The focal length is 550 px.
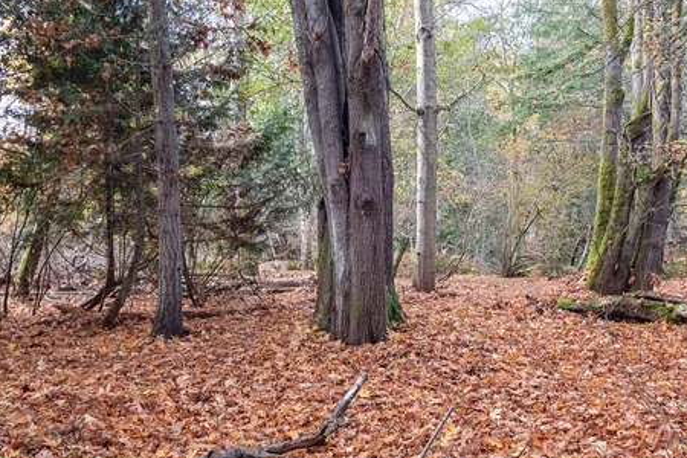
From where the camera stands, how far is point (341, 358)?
602cm

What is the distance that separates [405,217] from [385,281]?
1320 centimetres

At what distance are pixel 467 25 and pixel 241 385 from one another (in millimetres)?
12695

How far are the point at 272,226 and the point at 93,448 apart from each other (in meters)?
5.82

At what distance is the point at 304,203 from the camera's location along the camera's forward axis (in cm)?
1018

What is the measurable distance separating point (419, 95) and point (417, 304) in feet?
12.5

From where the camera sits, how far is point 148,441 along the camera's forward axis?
13.8ft

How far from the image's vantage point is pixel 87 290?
11569mm

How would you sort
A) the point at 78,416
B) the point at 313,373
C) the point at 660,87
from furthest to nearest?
1. the point at 660,87
2. the point at 313,373
3. the point at 78,416

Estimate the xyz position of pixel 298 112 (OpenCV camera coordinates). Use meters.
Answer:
(-1.24, -3.27, 15.38)

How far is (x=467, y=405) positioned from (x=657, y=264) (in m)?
5.64

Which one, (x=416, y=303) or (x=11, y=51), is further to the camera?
(x=416, y=303)

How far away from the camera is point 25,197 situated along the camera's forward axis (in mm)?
8582

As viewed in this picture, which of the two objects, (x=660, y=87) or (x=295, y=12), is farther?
(x=660, y=87)

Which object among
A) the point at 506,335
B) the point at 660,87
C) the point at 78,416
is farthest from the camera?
the point at 660,87

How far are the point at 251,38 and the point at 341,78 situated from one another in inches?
77.1

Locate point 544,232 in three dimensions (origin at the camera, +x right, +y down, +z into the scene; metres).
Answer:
(6.29, 0.12, 16.96)

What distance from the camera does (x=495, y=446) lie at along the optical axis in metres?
3.72

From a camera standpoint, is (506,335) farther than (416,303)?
No

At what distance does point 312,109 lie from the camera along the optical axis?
651cm

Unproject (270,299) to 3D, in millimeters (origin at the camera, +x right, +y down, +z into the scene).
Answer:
(-1301, 1279, 10240)

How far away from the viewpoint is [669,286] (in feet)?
36.2

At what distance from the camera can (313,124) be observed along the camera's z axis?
6.51 m
